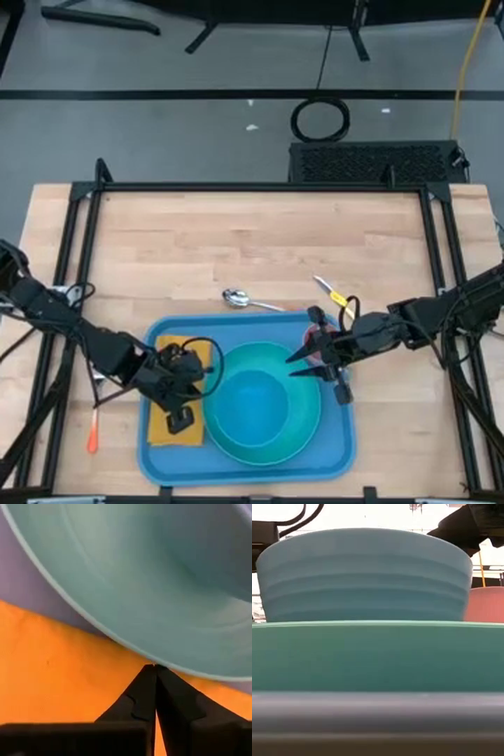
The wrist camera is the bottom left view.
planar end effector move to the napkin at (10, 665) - left: 66 mm / up: 5 mm
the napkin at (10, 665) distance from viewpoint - 105 mm
